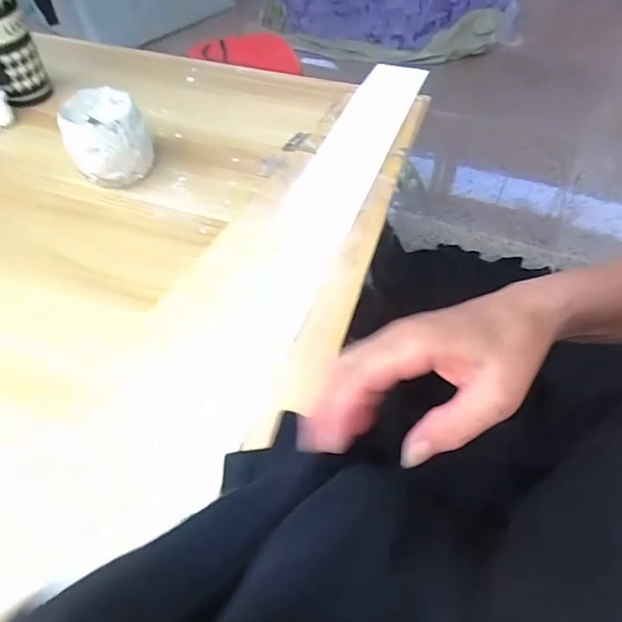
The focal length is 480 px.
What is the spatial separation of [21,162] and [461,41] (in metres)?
2.116

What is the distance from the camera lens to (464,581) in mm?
230

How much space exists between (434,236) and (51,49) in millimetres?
1107

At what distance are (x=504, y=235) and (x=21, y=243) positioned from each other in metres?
1.347

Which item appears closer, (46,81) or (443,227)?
(46,81)

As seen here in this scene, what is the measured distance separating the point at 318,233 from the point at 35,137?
0.399 metres

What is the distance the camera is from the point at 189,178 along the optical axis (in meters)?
0.570

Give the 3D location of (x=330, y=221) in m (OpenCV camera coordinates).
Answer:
(0.021, -0.096, 0.514)

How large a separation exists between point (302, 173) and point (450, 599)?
0.448 m

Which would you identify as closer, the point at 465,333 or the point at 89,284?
the point at 465,333

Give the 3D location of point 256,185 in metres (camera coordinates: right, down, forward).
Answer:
(-0.063, -0.145, 0.555)

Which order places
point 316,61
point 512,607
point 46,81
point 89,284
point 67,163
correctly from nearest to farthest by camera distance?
point 512,607, point 89,284, point 67,163, point 46,81, point 316,61

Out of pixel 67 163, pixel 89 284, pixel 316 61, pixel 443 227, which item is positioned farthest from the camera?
pixel 316 61

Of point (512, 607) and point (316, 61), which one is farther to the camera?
point (316, 61)

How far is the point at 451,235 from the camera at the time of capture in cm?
150.4

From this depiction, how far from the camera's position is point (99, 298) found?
0.470 meters

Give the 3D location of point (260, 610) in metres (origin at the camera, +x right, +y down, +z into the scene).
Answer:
(-0.024, 0.140, 0.224)

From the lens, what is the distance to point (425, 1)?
221.2 cm

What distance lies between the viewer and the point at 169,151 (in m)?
0.602

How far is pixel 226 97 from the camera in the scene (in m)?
0.671

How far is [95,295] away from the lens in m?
0.473

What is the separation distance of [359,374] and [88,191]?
44.8 centimetres

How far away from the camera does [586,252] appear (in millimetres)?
1438
